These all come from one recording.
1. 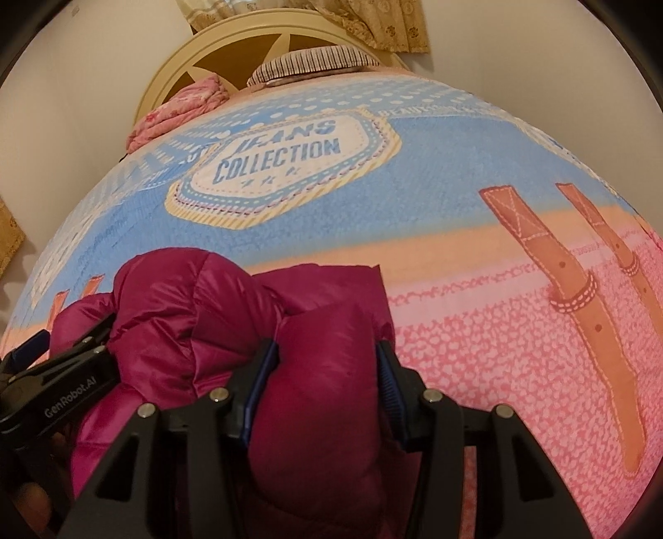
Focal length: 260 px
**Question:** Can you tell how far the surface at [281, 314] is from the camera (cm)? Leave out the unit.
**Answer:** 12.0

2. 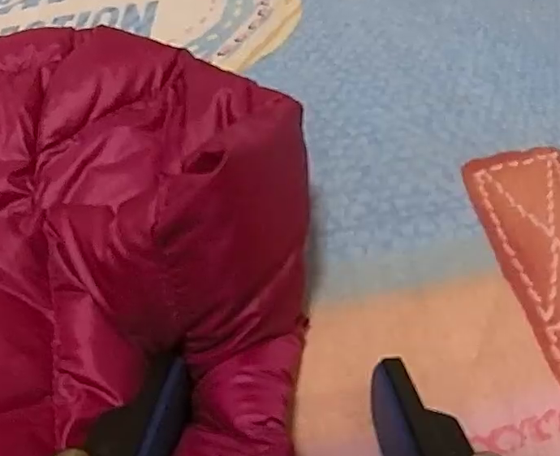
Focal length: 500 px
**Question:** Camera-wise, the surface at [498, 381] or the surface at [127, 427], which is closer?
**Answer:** surface at [127, 427]

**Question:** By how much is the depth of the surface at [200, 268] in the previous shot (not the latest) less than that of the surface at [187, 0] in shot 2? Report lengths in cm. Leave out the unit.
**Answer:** 14.5

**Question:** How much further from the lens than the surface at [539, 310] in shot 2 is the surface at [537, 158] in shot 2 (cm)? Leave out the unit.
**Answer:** 4.2

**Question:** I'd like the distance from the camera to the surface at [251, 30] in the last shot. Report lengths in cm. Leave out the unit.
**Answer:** 23.3

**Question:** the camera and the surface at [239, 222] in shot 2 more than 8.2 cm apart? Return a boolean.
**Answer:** true

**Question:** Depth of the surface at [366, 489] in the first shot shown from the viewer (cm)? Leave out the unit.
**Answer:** 6.3

